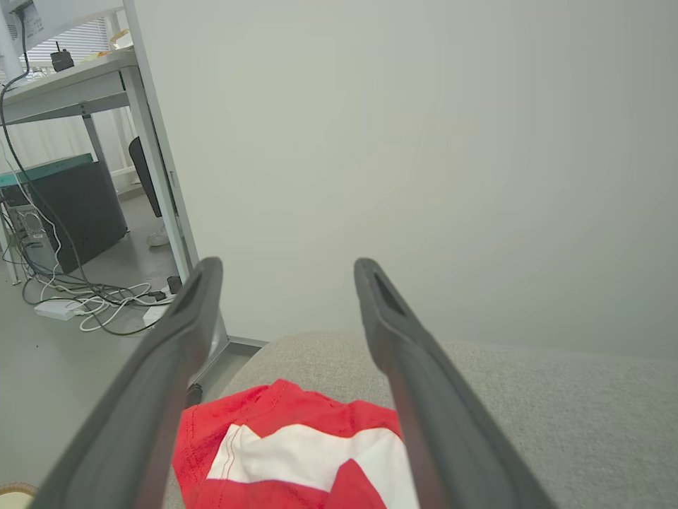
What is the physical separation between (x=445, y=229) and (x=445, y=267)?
0.071 metres

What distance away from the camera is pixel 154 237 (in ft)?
5.827

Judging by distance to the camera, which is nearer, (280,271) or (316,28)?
(316,28)

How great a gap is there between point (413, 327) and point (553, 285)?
594 millimetres

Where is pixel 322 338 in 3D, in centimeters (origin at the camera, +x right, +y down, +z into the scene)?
(-1.9, 10.2, 41.9)

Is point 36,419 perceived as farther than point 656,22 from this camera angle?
Yes

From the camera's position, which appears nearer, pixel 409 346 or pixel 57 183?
pixel 409 346

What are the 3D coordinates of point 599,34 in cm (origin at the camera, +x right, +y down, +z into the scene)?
(31.5, -26.7, 42.9)

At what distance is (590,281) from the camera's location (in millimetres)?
559

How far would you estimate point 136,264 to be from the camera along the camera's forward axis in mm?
1523

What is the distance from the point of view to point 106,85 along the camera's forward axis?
810mm

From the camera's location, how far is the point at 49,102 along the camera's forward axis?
0.923 metres

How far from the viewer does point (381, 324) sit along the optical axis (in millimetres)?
81

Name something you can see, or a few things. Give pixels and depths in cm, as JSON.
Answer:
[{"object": "gray bench", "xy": [588, 410], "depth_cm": 27.7}, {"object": "desk", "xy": [58, 84], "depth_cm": 83.4}]

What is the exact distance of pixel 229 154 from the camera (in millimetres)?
646

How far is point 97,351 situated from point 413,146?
3.515 ft

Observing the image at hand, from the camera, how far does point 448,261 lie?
0.613 m

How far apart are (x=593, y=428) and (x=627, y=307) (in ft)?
1.300
